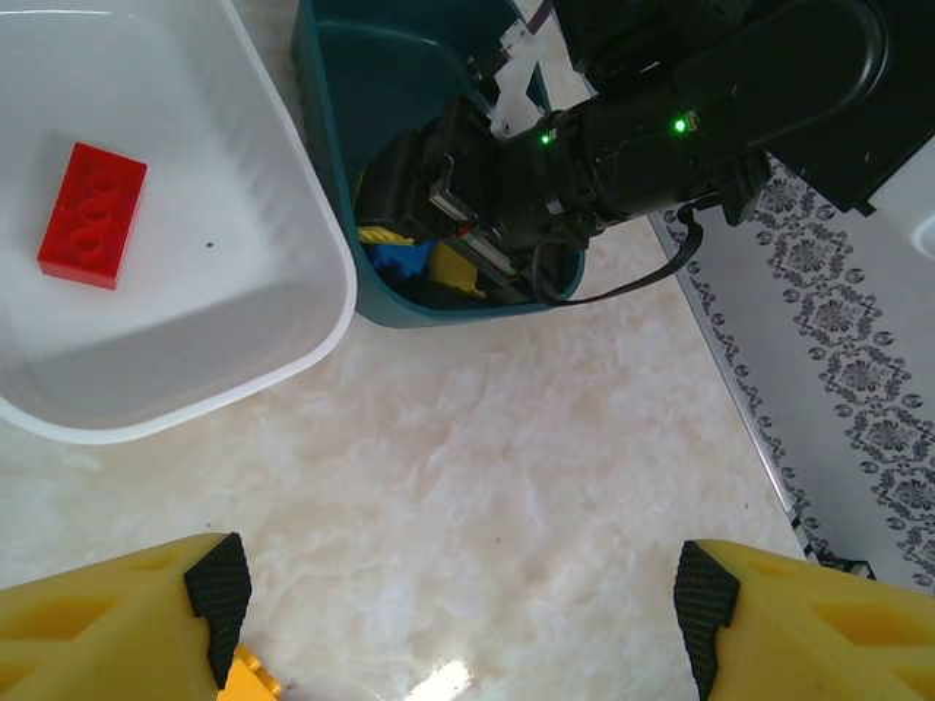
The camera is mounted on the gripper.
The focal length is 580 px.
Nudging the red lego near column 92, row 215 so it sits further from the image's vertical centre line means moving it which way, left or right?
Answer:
Left
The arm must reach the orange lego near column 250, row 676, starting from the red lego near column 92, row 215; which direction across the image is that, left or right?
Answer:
Right
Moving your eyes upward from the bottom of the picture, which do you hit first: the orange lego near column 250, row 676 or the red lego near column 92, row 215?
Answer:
The orange lego
